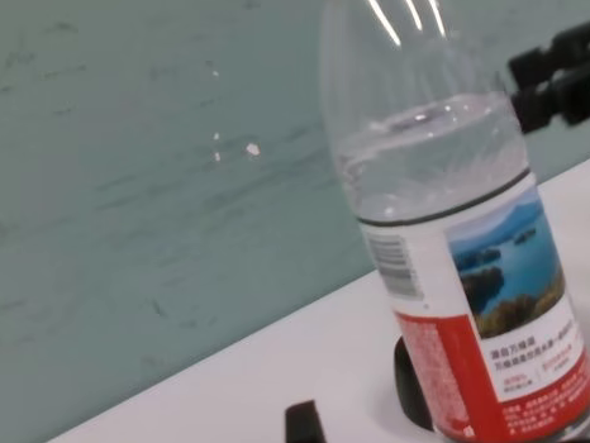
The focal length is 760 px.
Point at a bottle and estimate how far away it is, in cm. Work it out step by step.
Position in the image: (426, 138)
Edges: (354, 210), (526, 158)
Apparent size = sqrt((526 - 354)^2 + (210 - 158)^2) = 180 px
Real size: about 5.9 cm
Distance from the camera = focal length * real size / apparent size = 760 * 5.9 / 180 = 24.9 cm
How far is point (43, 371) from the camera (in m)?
0.500
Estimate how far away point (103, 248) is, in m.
0.504
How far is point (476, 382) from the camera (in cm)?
26.2
